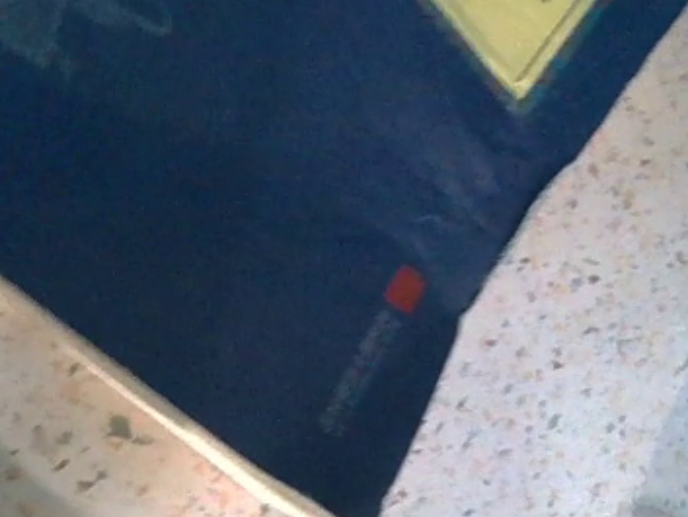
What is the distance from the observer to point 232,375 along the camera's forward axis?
109mm

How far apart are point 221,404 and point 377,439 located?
0.095 feet

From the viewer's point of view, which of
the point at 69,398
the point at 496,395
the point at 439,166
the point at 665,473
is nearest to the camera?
the point at 69,398

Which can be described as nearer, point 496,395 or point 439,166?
point 439,166

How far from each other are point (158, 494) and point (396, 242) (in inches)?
2.16

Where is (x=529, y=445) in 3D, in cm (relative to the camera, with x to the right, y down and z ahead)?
(4.0, 4.1, 16.3)

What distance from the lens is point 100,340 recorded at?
0.099 m

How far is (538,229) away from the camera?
0.165 meters

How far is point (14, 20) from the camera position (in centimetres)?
9.7

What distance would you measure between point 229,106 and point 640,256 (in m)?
0.118

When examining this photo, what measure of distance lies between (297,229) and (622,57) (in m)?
0.070

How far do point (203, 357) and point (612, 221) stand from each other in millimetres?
112

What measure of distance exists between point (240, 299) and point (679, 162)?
13.4cm

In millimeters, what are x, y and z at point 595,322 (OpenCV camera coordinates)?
(58, 15, 176)

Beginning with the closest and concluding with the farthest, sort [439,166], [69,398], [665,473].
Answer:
[69,398] < [439,166] < [665,473]

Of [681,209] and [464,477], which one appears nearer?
[464,477]

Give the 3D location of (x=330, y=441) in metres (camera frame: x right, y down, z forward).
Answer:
(-0.002, 0.029, 0.117)

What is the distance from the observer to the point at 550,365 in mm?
167

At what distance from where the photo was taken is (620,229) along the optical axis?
0.181 metres

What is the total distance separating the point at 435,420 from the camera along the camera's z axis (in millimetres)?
147

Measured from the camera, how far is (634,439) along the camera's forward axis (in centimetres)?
18.4

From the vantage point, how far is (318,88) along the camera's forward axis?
0.384 ft

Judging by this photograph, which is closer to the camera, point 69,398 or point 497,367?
point 69,398
